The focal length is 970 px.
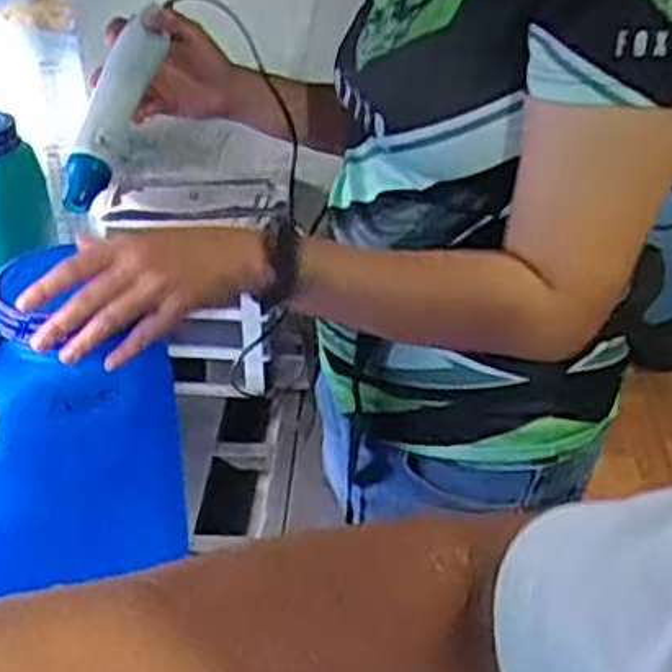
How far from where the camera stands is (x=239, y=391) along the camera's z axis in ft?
4.599

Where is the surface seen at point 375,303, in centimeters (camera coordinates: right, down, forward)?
(2.9, -2.4, 72.4)

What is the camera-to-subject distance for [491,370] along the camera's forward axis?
2.731 feet

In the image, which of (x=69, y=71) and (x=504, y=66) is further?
(x=69, y=71)

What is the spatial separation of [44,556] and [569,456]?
0.468 meters

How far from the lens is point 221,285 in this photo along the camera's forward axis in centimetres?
69.4

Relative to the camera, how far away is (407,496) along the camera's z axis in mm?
924

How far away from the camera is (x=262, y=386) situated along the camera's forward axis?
4.530ft

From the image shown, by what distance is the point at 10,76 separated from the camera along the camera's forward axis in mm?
1419

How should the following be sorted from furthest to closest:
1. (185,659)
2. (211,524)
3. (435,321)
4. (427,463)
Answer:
(211,524)
(427,463)
(435,321)
(185,659)

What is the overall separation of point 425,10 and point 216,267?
32.3cm

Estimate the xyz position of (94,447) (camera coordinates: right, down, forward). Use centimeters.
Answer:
(-18.7, 8.6, 73.3)

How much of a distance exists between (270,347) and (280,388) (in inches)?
3.40

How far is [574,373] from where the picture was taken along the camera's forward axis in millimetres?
862

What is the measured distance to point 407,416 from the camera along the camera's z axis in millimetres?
902

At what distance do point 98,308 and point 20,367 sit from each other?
10.2 centimetres

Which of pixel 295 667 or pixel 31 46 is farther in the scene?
pixel 31 46

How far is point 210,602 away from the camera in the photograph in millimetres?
326

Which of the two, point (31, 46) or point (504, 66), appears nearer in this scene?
point (504, 66)

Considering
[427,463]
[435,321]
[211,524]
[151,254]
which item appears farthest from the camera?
[211,524]

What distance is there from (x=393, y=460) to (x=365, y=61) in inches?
14.43

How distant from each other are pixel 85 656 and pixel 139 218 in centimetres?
106.7

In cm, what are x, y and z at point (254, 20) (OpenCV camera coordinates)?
(-11.0, -42.1, 129.6)
